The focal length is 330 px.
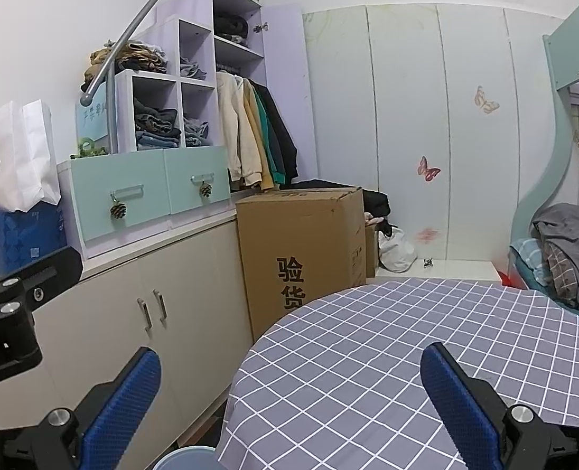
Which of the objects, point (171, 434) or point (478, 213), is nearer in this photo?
point (171, 434)

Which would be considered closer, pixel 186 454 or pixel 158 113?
pixel 186 454

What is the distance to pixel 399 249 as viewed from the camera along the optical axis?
1.537m

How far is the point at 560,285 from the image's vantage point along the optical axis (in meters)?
0.884

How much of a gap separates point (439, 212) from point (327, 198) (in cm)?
84.0

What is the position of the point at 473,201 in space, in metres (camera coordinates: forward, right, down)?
(1.523, 0.967, -0.187)

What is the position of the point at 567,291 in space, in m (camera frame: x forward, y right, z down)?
(0.853, 1.013, 0.185)

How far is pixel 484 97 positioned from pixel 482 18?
0.478 metres

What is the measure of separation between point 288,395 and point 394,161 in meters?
1.536

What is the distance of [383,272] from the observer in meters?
1.548

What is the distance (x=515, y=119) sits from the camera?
1319mm

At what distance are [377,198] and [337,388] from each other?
1365 millimetres

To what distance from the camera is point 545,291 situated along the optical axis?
39.89 inches

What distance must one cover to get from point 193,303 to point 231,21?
1.485 meters

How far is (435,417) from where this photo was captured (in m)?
0.277

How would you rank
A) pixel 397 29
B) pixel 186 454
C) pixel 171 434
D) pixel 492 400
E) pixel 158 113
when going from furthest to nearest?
1. pixel 397 29
2. pixel 158 113
3. pixel 171 434
4. pixel 186 454
5. pixel 492 400

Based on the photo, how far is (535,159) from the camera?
1.316 m

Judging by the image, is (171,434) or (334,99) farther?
(334,99)

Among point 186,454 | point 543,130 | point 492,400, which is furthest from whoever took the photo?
point 543,130

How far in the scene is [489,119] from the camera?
4.530 feet

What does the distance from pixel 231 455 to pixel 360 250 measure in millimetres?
1102

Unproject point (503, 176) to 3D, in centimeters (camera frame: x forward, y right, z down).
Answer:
(142.0, 111.2, -32.5)

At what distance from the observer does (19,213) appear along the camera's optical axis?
626mm
